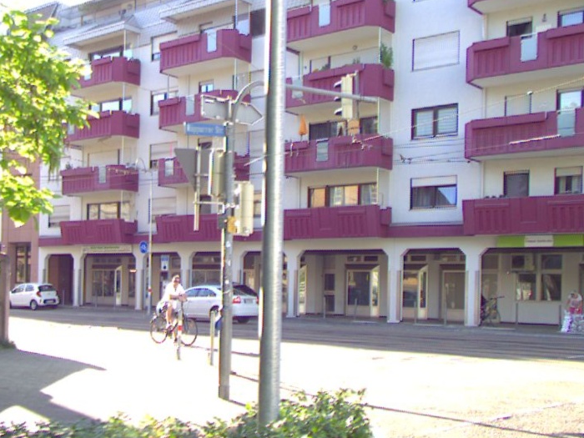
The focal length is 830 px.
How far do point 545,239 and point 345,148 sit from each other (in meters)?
8.25

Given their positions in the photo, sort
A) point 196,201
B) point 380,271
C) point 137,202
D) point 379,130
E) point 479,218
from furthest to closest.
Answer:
point 137,202
point 380,271
point 379,130
point 479,218
point 196,201

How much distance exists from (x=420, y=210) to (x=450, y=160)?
218cm

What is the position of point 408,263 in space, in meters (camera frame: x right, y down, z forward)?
(5.12, 2.00, 39.56)

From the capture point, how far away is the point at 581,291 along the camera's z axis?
1263 inches

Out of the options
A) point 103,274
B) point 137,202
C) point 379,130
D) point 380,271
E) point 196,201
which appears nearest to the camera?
point 196,201

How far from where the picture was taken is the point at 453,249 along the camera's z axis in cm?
3866

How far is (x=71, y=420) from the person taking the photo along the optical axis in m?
8.06

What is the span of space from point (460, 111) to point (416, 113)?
5.55ft

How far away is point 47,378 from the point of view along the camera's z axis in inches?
436

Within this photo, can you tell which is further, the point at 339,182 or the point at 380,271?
the point at 380,271

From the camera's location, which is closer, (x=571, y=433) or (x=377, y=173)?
(x=571, y=433)

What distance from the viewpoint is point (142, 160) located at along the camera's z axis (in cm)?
4389

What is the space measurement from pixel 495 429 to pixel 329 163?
87.2 feet

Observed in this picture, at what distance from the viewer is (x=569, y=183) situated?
35.6 m

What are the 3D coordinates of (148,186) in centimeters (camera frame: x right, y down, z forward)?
(-766, -168, 4358)

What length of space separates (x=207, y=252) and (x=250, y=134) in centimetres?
719

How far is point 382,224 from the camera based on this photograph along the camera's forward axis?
115 feet

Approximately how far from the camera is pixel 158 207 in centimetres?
4313

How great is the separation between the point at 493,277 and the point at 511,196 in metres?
6.63

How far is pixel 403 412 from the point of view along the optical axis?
10535mm

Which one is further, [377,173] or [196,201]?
[377,173]

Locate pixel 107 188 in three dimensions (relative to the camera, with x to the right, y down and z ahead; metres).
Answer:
(-9.88, -1.60, 43.65)
